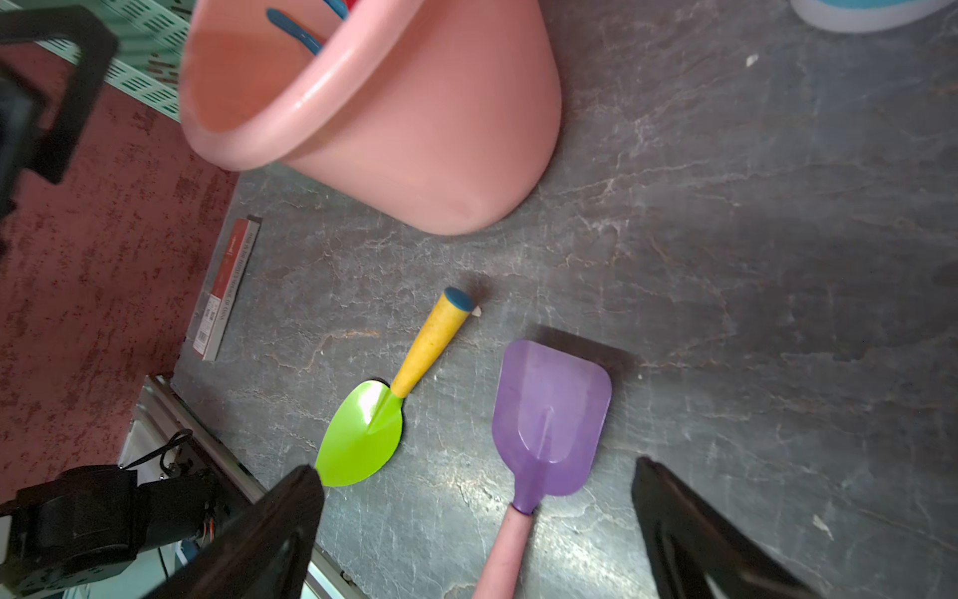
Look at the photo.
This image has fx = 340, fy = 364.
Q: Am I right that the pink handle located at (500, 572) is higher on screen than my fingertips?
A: No.
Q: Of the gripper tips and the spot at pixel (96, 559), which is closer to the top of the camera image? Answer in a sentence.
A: The gripper tips are nearer the top of the camera image than the spot at pixel (96, 559).
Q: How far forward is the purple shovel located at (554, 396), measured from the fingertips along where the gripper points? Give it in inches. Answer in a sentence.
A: The fingertips would draw even with the purple shovel located at (554, 396) after a forward move of 4 in.
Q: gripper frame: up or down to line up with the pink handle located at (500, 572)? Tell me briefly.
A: It's down in the gripper's frame.
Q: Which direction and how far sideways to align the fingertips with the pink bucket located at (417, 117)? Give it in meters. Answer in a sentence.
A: Seen from the wrist camera, the pink bucket located at (417, 117) is offset from the fingertips by 0.03 m left.
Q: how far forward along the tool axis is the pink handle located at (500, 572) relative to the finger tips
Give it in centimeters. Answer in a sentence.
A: The approach depth from the fingertips to the pink handle located at (500, 572) is about 5 cm.
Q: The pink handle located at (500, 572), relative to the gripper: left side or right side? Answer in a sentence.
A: To grasp the pink handle located at (500, 572), the jaws have to slide right.
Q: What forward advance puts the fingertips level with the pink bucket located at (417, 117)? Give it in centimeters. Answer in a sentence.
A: The pink bucket located at (417, 117) lies ahead of the gripper tips, along the gripper axis, by 11 cm.
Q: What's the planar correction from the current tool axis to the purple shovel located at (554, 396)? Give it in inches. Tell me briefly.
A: Move the gripper 2 in right and 3 in down.
